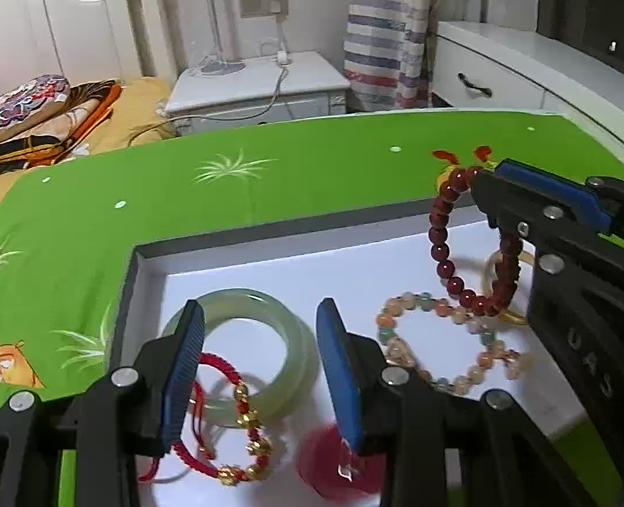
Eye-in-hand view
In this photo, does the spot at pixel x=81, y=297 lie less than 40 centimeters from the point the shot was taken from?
Yes.
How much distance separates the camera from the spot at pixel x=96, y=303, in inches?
About 8.3 inches.
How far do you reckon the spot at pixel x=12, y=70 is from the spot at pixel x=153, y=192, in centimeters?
About 130.8 centimeters.
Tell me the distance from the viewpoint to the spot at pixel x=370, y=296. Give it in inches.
About 8.5 inches.
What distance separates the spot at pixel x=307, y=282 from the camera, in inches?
About 8.8 inches.
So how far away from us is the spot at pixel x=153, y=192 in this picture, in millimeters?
About 302 millimeters.
